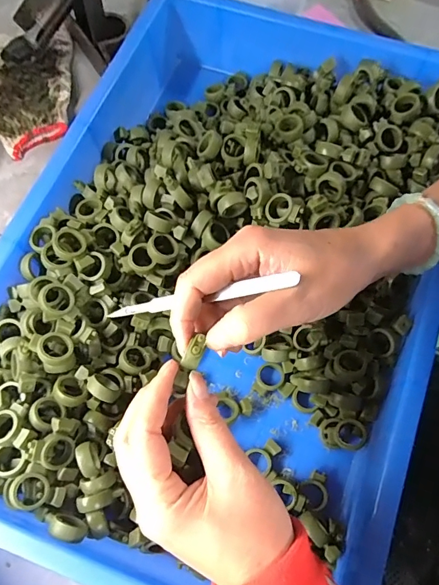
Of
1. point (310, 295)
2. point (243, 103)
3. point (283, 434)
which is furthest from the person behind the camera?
point (243, 103)

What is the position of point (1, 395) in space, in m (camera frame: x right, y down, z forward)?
(-0.169, 0.084, 0.312)

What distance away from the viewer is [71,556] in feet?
0.837

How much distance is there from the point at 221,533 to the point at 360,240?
18.8 centimetres

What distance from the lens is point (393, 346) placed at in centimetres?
33.5

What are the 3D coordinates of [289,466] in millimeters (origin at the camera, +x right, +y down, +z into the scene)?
(64, 160, 343)

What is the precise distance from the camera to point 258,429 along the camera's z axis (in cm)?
35.7

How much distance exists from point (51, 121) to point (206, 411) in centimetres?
43.8

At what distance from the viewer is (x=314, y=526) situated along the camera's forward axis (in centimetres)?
28.6

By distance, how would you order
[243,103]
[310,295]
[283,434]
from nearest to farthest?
[310,295], [283,434], [243,103]

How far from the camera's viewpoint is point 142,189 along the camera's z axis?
0.384m

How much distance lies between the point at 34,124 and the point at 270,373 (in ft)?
1.341

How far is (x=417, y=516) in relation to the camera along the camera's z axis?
1.094ft

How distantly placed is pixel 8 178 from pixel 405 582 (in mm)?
583

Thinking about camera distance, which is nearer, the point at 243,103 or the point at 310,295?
the point at 310,295

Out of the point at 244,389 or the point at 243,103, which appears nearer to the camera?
the point at 244,389

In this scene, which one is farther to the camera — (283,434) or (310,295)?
(283,434)

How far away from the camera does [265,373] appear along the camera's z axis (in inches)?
14.78

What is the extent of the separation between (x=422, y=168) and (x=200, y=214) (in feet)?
0.702

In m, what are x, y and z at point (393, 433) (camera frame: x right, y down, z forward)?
(0.147, 0.123, 0.322)

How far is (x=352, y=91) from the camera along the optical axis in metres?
0.444

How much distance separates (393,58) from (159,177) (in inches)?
11.14

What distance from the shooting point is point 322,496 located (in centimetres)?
32.1
